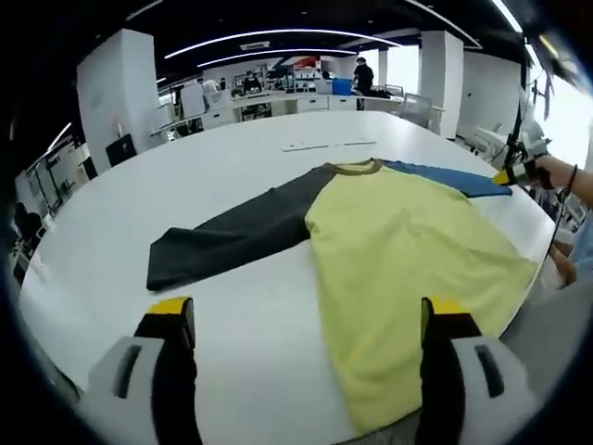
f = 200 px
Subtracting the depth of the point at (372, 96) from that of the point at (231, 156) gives -172.8 cm.
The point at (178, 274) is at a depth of 21.3 cm.
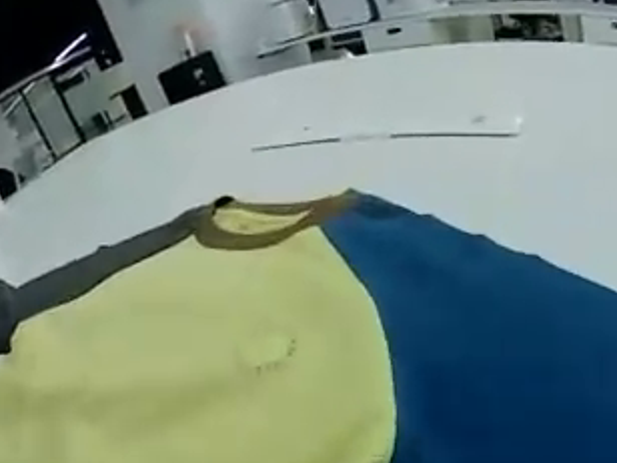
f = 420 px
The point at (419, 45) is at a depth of 205.0 cm.
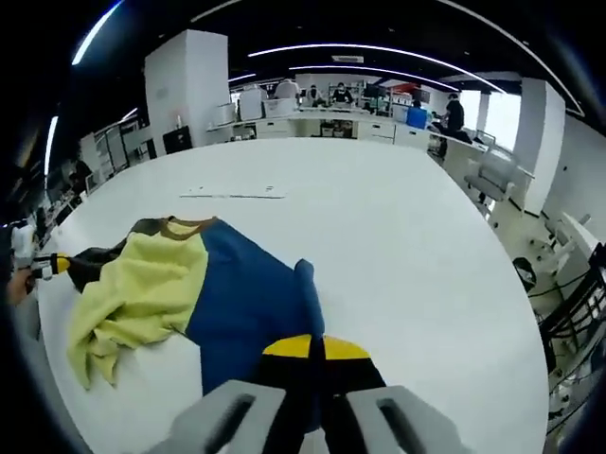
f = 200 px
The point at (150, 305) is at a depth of 16.7 cm.
